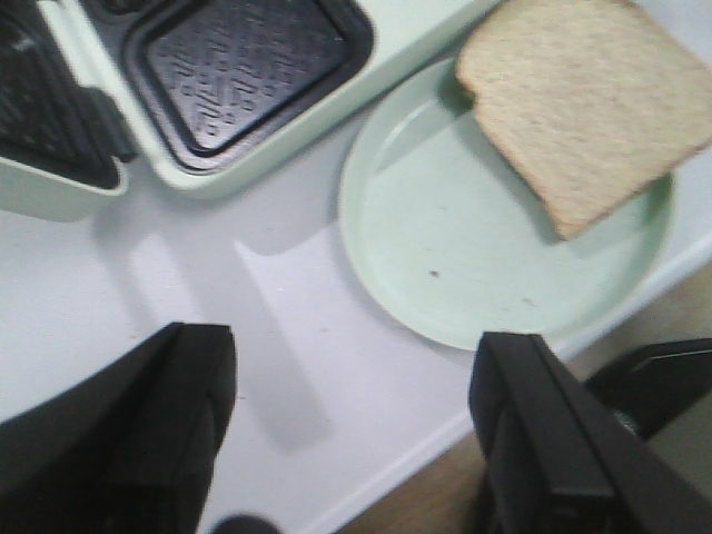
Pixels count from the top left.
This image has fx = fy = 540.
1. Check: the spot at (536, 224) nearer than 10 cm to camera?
nope
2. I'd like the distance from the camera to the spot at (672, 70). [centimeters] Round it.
about 30 cm
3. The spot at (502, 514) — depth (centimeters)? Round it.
about 9 cm
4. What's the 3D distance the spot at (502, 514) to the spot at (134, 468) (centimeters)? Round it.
about 6 cm
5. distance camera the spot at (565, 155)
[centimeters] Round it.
about 31 cm
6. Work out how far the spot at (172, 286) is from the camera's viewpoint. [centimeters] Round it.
about 36 cm
